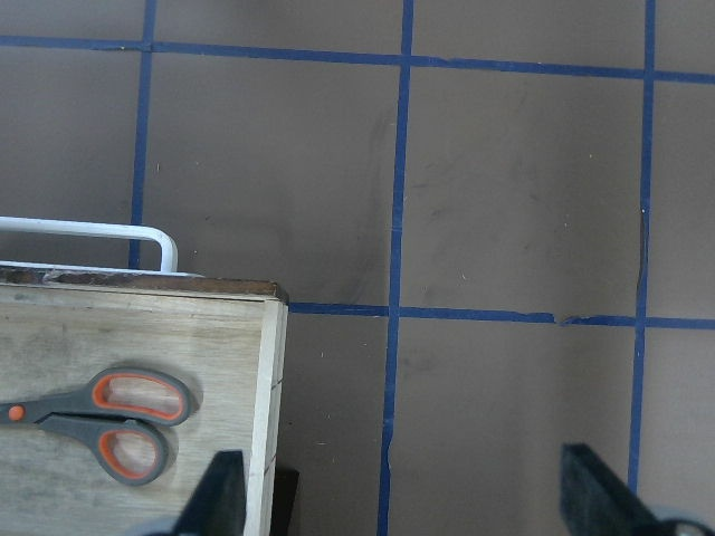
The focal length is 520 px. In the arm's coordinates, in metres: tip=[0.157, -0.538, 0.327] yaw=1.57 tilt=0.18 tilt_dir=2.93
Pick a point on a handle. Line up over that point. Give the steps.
Handle: at (125, 235)
Where the gripper would land: (361, 351)
Offset right in the image ≈ -0.165 m
Offset up in the image ≈ 0.096 m
Image right, in the arm's axes = (cos(yaw), sin(yaw)) = (cos(1.57), sin(1.57)) = (0.001, 1.000)
Image up, in the arm's axes = (-sin(yaw), cos(yaw)) = (-1.000, 0.001)
Move = offset right × image right + offset up × image up = -0.165 × (0.001, 1.000) + 0.096 × (-1.000, 0.001) = (-0.096, -0.165) m
Target = tip + move = (0.157, -0.538) + (-0.096, -0.165) = (0.061, -0.703) m
Length of the move = √((-0.096)² + (-0.165)²) = 0.191 m
Lined up before the move (within 0.02 m)? 0.191 ≥ 0.02, so no
